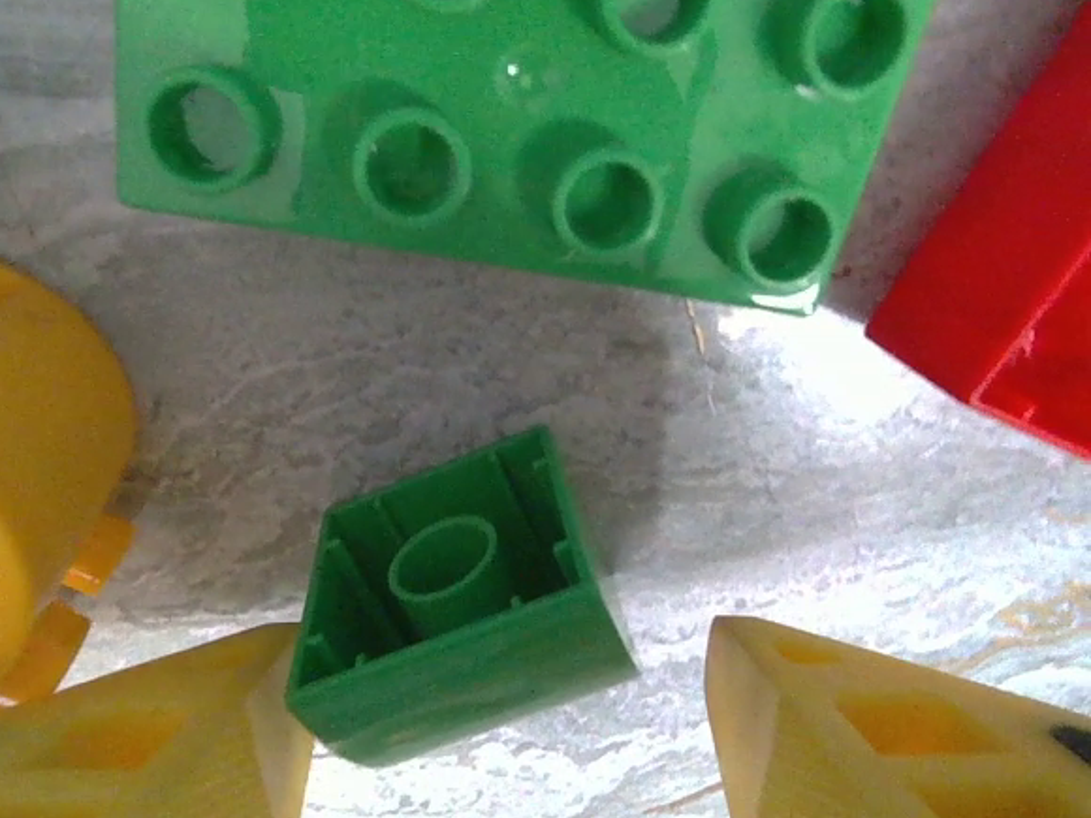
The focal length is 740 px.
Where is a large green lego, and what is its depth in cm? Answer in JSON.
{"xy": [490, 100], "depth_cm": 5.9}
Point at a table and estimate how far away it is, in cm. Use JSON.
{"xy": [866, 476], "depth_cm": 10.2}
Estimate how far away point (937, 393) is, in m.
0.10
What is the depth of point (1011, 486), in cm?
10.5
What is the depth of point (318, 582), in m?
0.08
